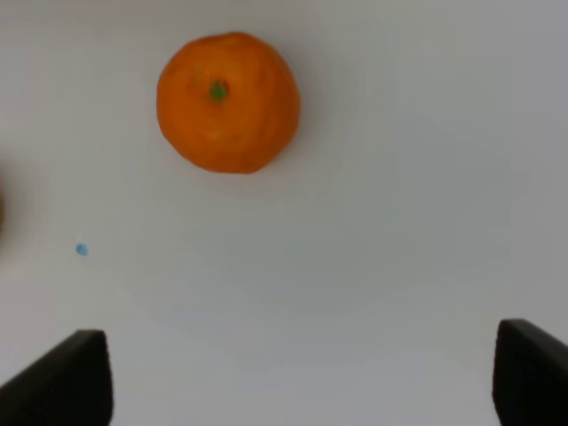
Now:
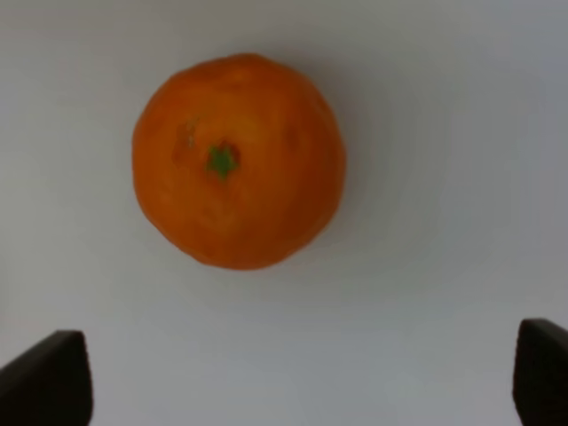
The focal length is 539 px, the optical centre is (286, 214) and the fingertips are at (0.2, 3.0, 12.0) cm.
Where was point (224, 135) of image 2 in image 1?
[219, 74]
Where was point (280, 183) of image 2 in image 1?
[254, 105]
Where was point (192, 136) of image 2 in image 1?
[199, 75]
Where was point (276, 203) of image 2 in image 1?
[251, 118]
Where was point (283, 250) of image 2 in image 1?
[258, 159]
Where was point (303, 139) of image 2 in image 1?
[268, 77]
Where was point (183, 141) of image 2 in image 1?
[193, 79]
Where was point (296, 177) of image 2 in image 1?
[264, 102]
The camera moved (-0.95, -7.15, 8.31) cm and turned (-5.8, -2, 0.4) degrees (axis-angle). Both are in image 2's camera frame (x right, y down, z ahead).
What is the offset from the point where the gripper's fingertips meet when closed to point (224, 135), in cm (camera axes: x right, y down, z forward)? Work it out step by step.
Same point in image 1: (219, 74)
Lens distortion: small
Corrected for the turn = (219, 74) rotated by (5.8, 2, -0.4) degrees = (235, 15)
Parallax in y = 15 - 135 = -120 px
Pixels from centre = 15 - 214 = -199 px
Depth = (focal length * move down - pixels from centre * move ahead) / parallax = (539 * (-7.15) - (-199) * 8.31) / (-120) = (-3853.85 - (-1653.69)) / (-120) = -2200.16 / (-120) = 18.3 cm
Right of the camera = (x - centre x) * depth / focal length = (224 - 286) * 18.3 / 539 = -2.1 cm
Down from the camera = (y - centre y) * depth / focal length = (135 - 214) * 18.3 / 539 = -2.7 cm
From the fingertips = (right, down, depth) - fingertips = (-2.1, -2.7, 18.3) - (0.2, 3.0, 12.0) = (-2.3, -5.7, 6.3) cm
Would closing now pinch that exact spot? no
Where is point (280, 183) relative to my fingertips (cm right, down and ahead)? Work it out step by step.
Same point in image 1: (254, 105)
Lens distortion: small
Corrected for the turn = (254, 105) rotated by (5.8, 2, -0.4) degrees = (271, 47)
Parallax in y = 47 - 183 = -136 px
Pixels from centre = 47 - 214 = -167 px
Depth = (focal length * move down - pixels from centre * move ahead) / parallax = (539 * (-7.15) - (-167) * 8.31) / (-136) = (-3853.85 - (-1387.77)) / (-136) = -2466.08 / (-136) = 18.1 cm
Right of the camera = (x - centre x) * depth / focal length = (280 - 286) * 18.1 / 539 = -0.2 cm
Down from the camera = (y - centre y) * depth / focal length = (183 - 214) * 18.1 / 539 = -1.0 cm
From the fingertips = (right, down, depth) - fingertips = (-0.2, -1.0, 18.1) - (0.2, 3.0, 12.0) = (-0.4, -4.0, 6.1) cm
Would closing now pinch that exact spot? no
